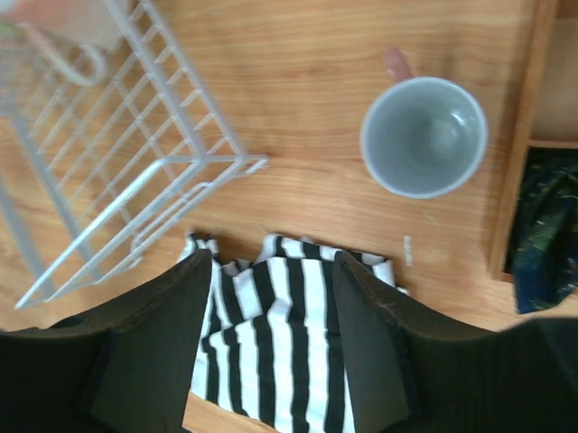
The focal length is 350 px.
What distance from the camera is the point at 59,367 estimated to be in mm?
50

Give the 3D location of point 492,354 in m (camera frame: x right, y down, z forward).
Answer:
(0.025, 0.017, 0.041)

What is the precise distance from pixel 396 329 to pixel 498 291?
9.89 inches

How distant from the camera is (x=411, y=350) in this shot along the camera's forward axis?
59 millimetres

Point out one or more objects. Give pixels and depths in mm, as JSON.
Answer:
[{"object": "wooden compartment tray", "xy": [520, 135], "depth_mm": 211}, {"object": "wooden counter", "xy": [299, 90], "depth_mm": 323}]

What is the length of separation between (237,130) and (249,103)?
30 mm

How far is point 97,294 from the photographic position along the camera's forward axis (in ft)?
1.65

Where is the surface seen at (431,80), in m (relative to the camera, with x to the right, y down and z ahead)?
(0.081, -0.075, 0.195)

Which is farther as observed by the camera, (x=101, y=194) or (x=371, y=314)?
(x=101, y=194)

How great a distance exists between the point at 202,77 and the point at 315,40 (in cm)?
12.9

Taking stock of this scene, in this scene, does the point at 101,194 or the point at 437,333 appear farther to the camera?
the point at 101,194

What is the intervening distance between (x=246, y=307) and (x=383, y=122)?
0.23 meters

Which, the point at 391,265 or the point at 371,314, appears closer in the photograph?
the point at 371,314

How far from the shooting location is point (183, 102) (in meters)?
0.38

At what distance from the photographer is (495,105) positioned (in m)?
0.26

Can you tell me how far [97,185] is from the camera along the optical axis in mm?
469

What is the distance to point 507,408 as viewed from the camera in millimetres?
39

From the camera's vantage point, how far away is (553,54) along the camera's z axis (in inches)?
9.22
